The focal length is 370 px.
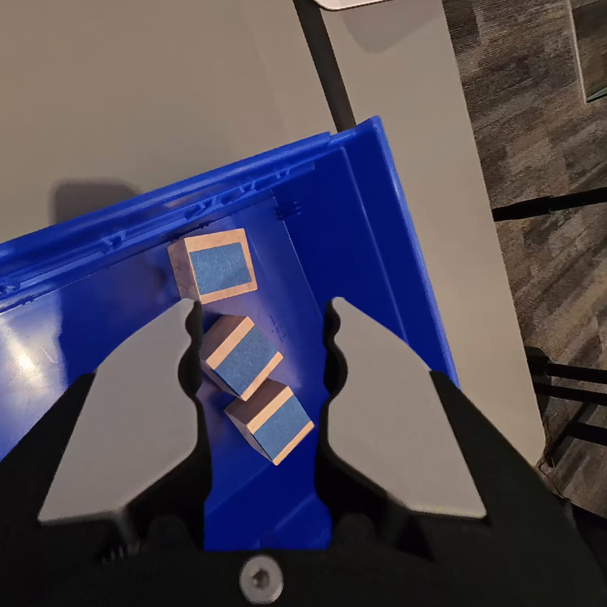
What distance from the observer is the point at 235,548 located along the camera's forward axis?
0.722ft

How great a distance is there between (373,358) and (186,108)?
22.6 cm

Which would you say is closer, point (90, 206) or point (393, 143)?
point (90, 206)

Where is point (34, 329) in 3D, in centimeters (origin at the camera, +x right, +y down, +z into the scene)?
(-15.3, 1.5, 19.2)

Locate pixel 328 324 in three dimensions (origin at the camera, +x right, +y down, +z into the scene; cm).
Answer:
(0.7, 0.7, 12.1)

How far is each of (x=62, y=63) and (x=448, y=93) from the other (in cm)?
34.5

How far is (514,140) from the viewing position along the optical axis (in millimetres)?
1826

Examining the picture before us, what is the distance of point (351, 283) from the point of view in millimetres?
266

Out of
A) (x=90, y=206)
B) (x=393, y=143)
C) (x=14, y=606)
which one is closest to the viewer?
(x=14, y=606)

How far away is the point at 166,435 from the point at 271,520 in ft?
0.651

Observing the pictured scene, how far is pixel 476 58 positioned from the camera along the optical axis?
1.656 meters

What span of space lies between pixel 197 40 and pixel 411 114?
0.207m

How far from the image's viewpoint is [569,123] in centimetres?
212.8

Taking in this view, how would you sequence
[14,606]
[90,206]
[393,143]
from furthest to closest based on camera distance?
[393,143] → [90,206] → [14,606]

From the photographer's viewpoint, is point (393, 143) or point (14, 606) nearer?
point (14, 606)

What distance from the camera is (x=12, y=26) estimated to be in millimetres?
190

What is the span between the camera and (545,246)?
200.3 cm

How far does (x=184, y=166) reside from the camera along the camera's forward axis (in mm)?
244

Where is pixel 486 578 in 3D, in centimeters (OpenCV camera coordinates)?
(2.6, 4.1, 5.5)

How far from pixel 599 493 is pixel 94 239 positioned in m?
3.197

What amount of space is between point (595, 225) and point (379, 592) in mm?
2838

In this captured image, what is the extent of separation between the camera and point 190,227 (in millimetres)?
241
